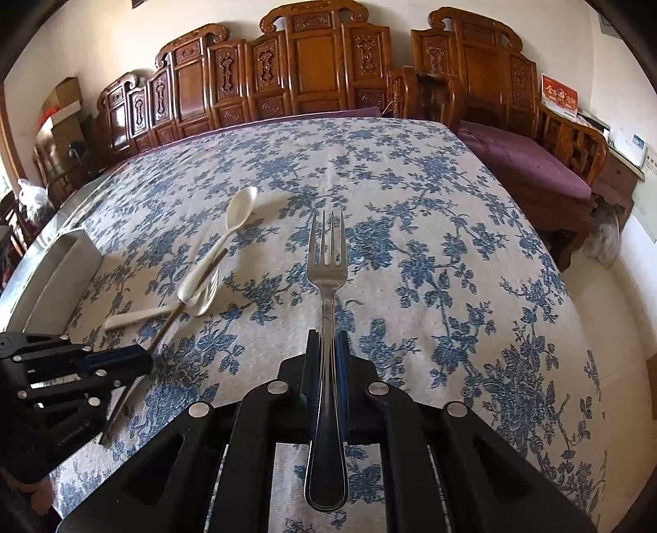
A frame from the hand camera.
Depth to the shiny metal fork at [327, 287], please. [millimeters] Roughly is fine. Use a full sentence. In this image, the depth of the shiny metal fork at [327, 287] is roughly 152 mm.
Report the point-to-point distance between the shiny metal fork at [327, 287] and point [203, 120]. [millimeters] Roughly is fine. Use a full sentence. The shiny metal fork at [327, 287] and point [203, 120] are 1432 mm apart.
Looking at this photo, what's the depth of point [187, 222], in millimeters? Roughly is fine. Tell me briefly. Point [187, 222] lies at roughly 271 mm from the camera.
Say how much deeper point [203, 120] sits than point [188, 144]. [millimeters] Roughly is fine. Use a full sentence. Taking point [188, 144] as the reference, point [203, 120] is farther away by 530 mm.
distance camera point [359, 316]
[millimeters] Roughly is fine. Tell me briefly. The scene depth at point [359, 316] is 168 mm.
